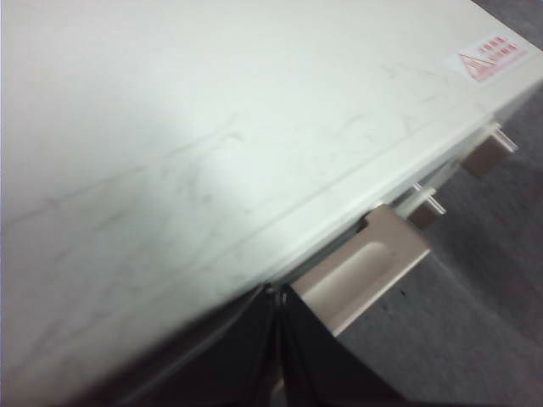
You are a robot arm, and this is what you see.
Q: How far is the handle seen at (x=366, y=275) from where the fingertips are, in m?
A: 0.032
